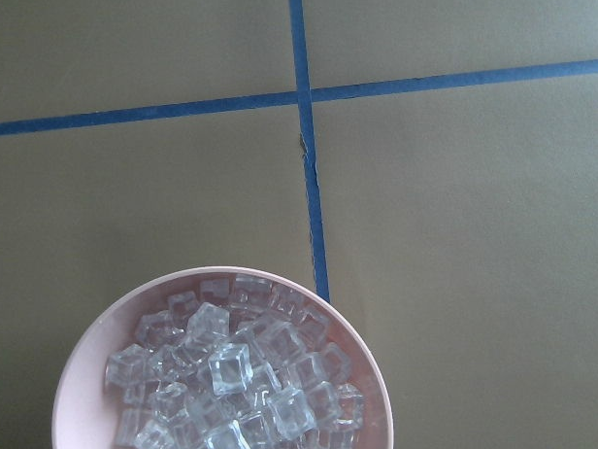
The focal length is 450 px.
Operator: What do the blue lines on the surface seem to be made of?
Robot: They look like strips of tape.
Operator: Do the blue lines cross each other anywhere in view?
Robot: Yes, they do.
Operator: Could you work out the distance between the ice seen at <231, 380> and the point at <221, 37>? No need to be exact.
Robot: 255 millimeters
Operator: What's the z-distance of the point at <73, 156> from the camera? No need to be exact.
Robot: 358 millimeters
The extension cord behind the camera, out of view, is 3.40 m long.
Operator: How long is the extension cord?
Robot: The extension cord is 3.40 m long.
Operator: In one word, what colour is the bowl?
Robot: Pink
Operator: How far does the camera sit from the ice seen at <231, 380>? No need to be exact.
Robot: 279 millimeters
